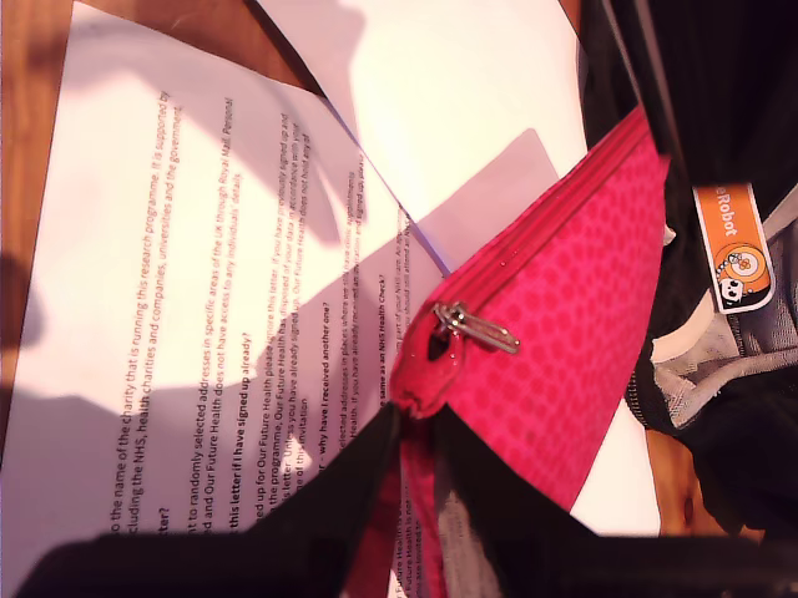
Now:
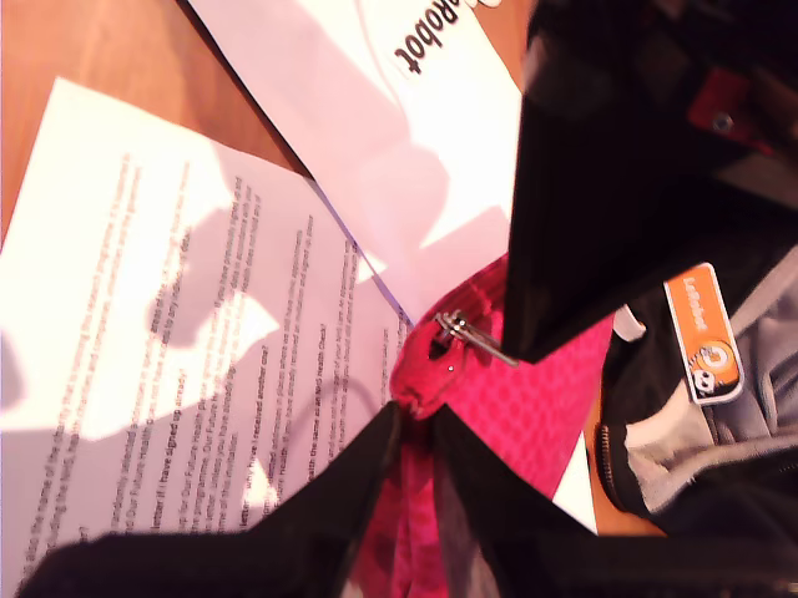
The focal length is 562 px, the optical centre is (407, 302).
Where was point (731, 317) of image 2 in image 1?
[764, 220]
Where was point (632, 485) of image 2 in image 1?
[658, 402]
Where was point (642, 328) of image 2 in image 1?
[672, 234]
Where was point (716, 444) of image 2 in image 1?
[742, 355]
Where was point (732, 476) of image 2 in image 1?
[760, 388]
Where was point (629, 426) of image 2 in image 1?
[655, 341]
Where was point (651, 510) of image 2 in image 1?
[677, 426]
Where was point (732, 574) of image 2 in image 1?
on the gripper
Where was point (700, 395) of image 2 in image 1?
[726, 305]
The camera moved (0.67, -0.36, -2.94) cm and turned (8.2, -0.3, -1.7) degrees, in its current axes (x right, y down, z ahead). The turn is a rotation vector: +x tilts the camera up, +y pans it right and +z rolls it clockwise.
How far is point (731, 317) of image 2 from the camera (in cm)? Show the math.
Same point in image 1: (764, 220)
Lens distortion: small
Without the rotation = (764, 220) rotated by (-8.2, 0.3, 1.7) degrees = (766, 311)
Disparity in x = 766 - 731 = 35 px
Pixels from centre = 766 - 407 = 359 px
Depth = (focal length * move right - pixels from centre * move ahead) / disparity = (562 * 0.67 - 359 * (-2.94)) / 35 = (376.54 - (-1055.46)) / 35 = 1432 / 35 = 40.9 cm
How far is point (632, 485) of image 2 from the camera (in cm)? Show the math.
Same point in image 1: (658, 402)
Lens distortion: small
Without the rotation = (658, 402) rotated by (-8.2, 0.3, 1.7) degrees = (667, 496)
Disparity in x = 667 - 632 = 35 px
Pixels from centre = 667 - 407 = 260 px
Depth = (focal length * move right - pixels from centre * move ahead) / disparity = (562 * 0.67 - 260 * (-2.94)) / 35 = (376.54 - (-764.4)) / 35 = 1140.94 / 35 = 32.6 cm
